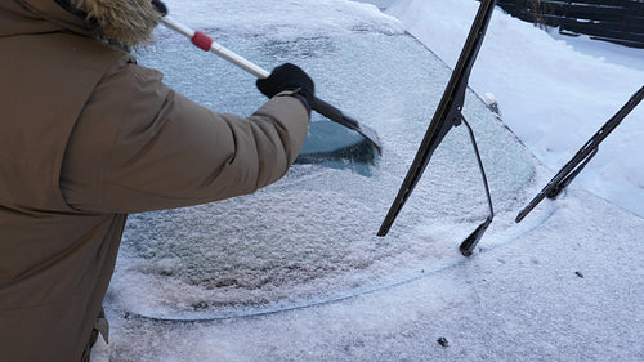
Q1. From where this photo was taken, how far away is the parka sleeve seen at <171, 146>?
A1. About 121.5 cm.

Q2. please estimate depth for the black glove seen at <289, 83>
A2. About 155.9 cm.

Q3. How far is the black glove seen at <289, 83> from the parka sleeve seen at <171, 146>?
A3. About 41.7 cm.

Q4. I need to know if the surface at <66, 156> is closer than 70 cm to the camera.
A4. No.

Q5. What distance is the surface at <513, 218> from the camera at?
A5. About 204.4 cm.

